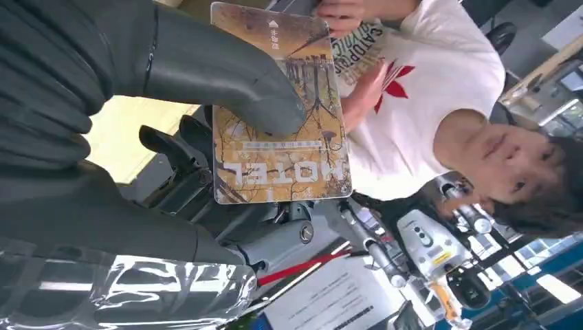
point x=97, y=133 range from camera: 0.54 m.
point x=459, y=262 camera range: 1.59 m.
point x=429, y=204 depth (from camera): 1.78 m.
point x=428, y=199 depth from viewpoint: 1.78 m.
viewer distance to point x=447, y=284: 1.65 m.
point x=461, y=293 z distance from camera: 1.61 m.
